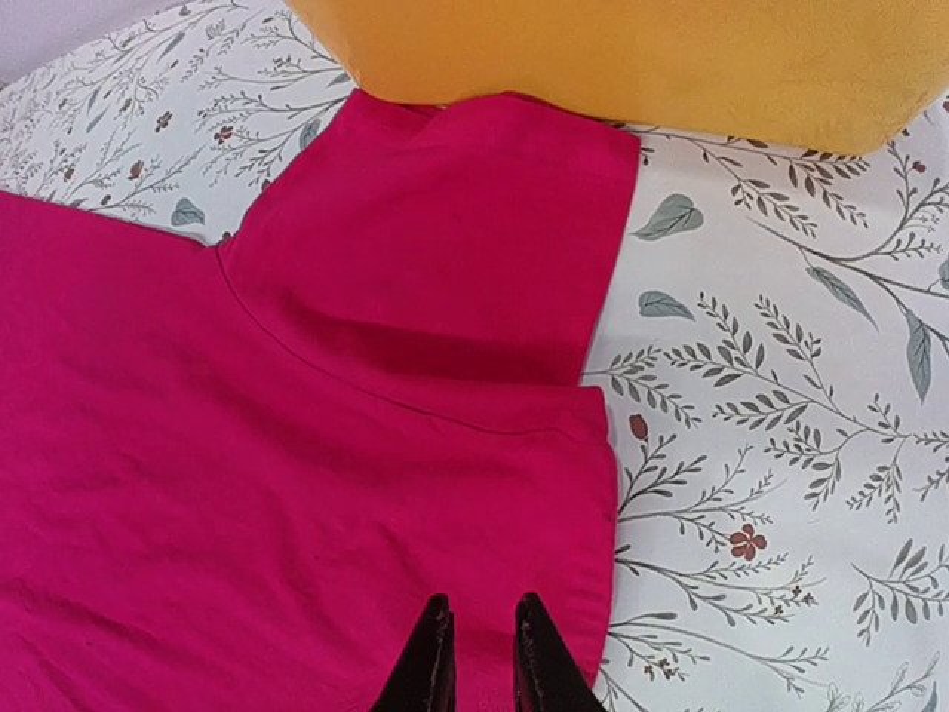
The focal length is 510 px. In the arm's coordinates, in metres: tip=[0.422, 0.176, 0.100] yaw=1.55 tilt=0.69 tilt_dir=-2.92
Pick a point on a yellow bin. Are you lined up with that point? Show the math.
Yellow bin: at (828, 74)
Going straight down, the gripper lands at: (529, 548)
Offset right in the picture ≈ 0.122 m
Offset up in the picture ≈ 0.152 m
Picture right, in the arm's axes = (cos(yaw), sin(yaw)) = (cos(1.55), sin(1.55)) = (0.021, 1.000)
Picture up, in the arm's axes = (-sin(yaw), cos(yaw)) = (-1.000, 0.021)
Move = offset right × picture right + offset up × picture up = 0.122 × (0.021, 1.000) + 0.152 × (-1.000, 0.021) = (-0.149, 0.125) m
New position = tip + move = (0.422, 0.176) + (-0.149, 0.125) = (0.273, 0.301) m
Length of the move = √((-0.149)² + 0.125²) = 0.194 m
Lined up (within 0.02 m)? 0.194 ≥ 0.02, so no
